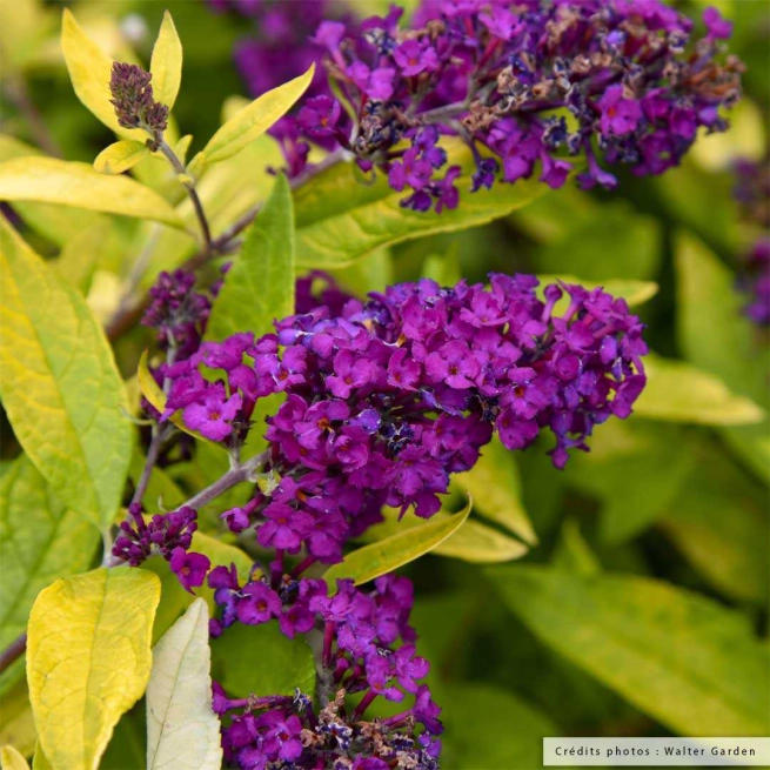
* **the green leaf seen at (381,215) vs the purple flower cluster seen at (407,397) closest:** purple flower cluster
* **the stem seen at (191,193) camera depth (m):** 0.319
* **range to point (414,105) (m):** 0.326
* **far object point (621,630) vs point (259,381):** point (621,630)
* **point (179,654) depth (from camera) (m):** 0.287
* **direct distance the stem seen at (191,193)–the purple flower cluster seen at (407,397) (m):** 0.072
